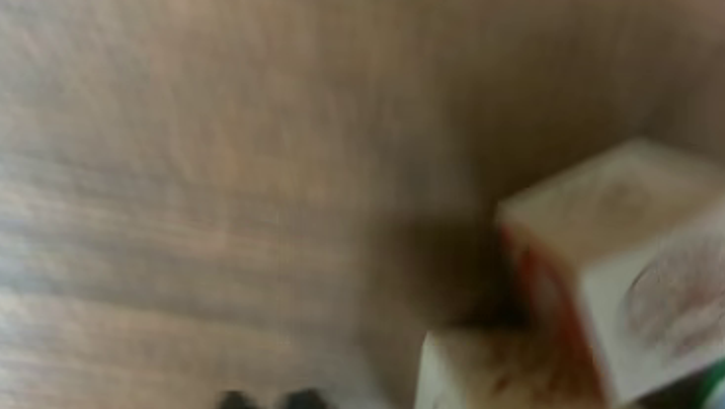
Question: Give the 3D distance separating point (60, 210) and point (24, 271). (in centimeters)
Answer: 1.4 cm.

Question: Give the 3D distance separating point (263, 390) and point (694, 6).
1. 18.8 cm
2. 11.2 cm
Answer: 2

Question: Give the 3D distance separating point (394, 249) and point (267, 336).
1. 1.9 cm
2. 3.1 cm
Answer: 2

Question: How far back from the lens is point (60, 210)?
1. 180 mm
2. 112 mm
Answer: 2

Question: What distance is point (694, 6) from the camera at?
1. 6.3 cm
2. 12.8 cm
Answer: 2

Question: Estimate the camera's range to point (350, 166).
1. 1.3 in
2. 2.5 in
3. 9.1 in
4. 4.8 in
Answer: 4

